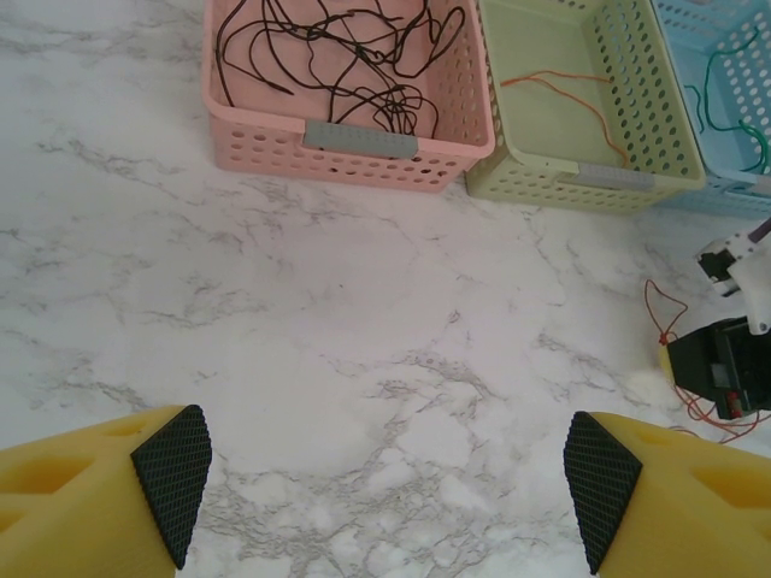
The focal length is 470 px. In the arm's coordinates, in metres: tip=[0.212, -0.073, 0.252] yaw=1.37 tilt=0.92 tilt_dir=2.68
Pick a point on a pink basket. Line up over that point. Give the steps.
Pink basket: pixel (260, 135)
Where the gripper would land: (269, 456)
Gap right in the picture ≈ -0.033 m
Gap up in the picture ≈ 0.207 m
Picture right, in the arm's axes = (cos(yaw), sin(yaw)) = (cos(1.37), sin(1.37)) = (0.199, 0.980)
Picture up, in the arm's axes = (-sin(yaw), cos(yaw)) = (-0.980, 0.199)
Move = gap right × picture right + gap up × picture up = -0.033 × (0.199, 0.980) + 0.207 × (-0.980, 0.199) = (-0.209, 0.009) m
Target = tip + move = (0.212, -0.073) + (-0.209, 0.009) = (0.003, -0.064) m
Distance to move = √((-0.209)² + 0.009²) = 0.209 m
Lined up already (within 0.02 m)? 0.209 ≥ 0.02, so no
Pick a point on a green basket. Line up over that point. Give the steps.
Green basket: pixel (552, 159)
Where the gripper would land: (269, 456)
Gap right in the picture ≈ 0.186 m
Gap up in the picture ≈ 0.223 m
Picture right, in the arm's axes = (cos(yaw), sin(yaw)) = (cos(1.37), sin(1.37)) = (0.199, 0.980)
Picture up, in the arm's axes = (-sin(yaw), cos(yaw)) = (-0.980, 0.199)
Move = gap right × picture right + gap up × picture up = 0.186 × (0.199, 0.980) + 0.223 × (-0.980, 0.199) = (-0.182, 0.227) m
Target = tip + move = (0.212, -0.073) + (-0.182, 0.227) = (0.030, 0.154) m
Distance to move = √((-0.182)² + 0.227²) = 0.291 m
Lined up already (within 0.02 m)? 0.291 ≥ 0.02, so no
